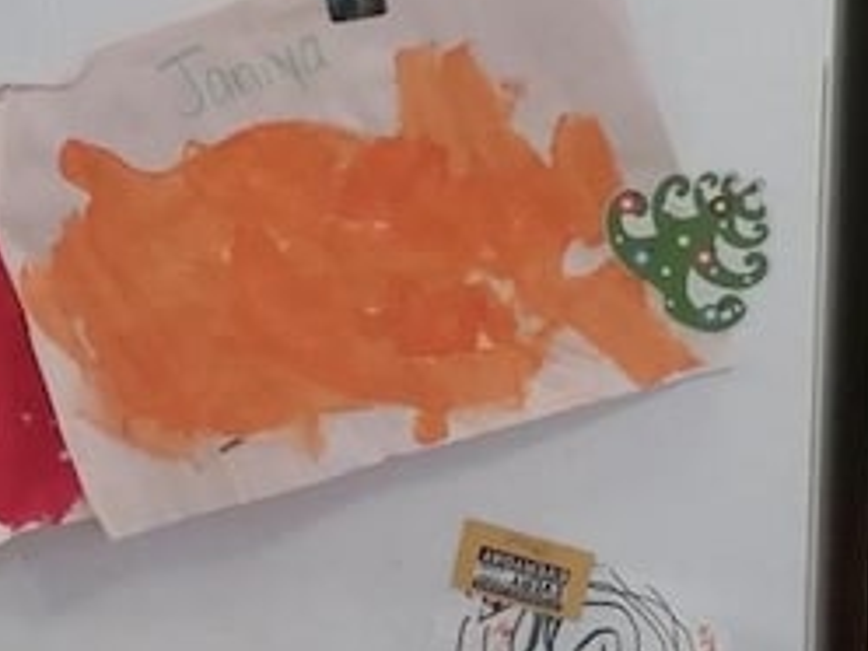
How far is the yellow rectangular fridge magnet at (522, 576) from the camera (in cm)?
170.0
